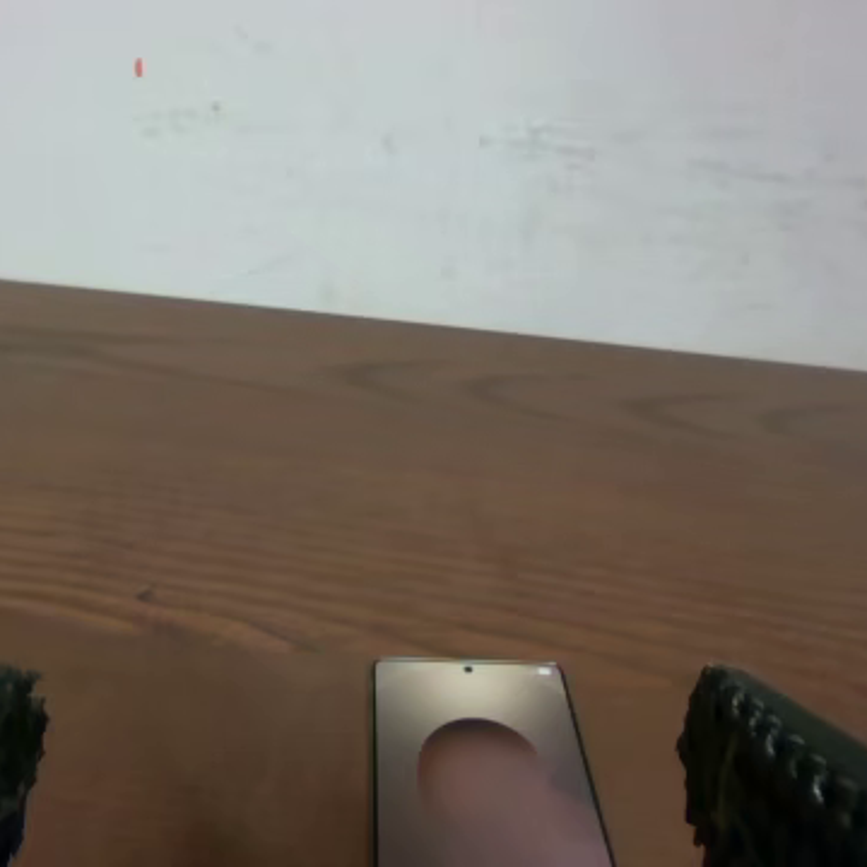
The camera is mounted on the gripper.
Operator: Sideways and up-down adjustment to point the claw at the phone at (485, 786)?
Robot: About 41 millimeters to the right and 158 millimeters down.
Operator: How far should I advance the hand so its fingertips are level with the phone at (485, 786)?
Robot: 120 millimeters.
